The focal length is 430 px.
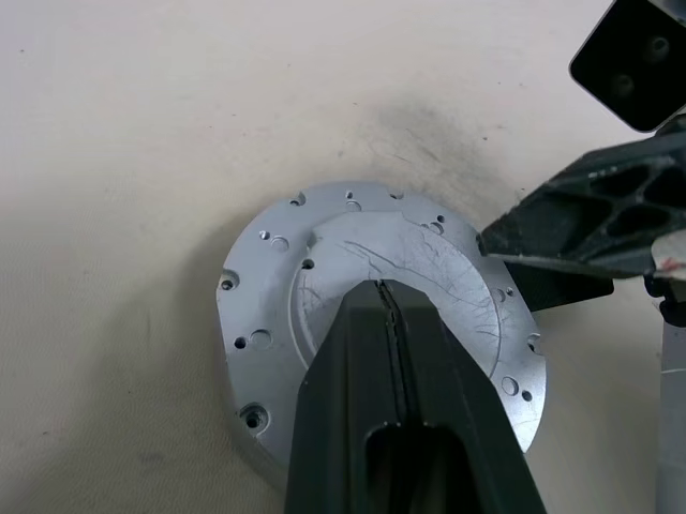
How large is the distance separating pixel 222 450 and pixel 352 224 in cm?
7.0

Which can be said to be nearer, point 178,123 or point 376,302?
point 376,302

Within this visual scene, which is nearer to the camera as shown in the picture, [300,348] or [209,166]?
[300,348]

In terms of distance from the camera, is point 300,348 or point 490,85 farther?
point 490,85

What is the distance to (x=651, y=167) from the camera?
0.284 ft

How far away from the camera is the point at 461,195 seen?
0.190 metres

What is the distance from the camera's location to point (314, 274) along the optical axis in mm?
109

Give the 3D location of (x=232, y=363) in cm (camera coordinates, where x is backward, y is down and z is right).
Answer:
(-9.2, 2.3, -2.4)

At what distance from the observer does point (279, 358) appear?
0.096 meters

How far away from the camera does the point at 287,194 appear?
0.528 ft

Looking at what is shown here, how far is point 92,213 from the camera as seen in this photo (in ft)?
0.432

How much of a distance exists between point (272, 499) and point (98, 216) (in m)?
0.099

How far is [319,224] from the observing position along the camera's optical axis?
12.1 cm

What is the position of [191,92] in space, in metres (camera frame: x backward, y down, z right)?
(-0.171, -0.068, -0.061)

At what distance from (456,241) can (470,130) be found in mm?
113

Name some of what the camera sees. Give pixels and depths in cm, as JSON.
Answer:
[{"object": "lid", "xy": [323, 269], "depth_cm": 11.1}]

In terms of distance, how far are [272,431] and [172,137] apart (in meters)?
0.118

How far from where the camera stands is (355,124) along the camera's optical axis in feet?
0.638
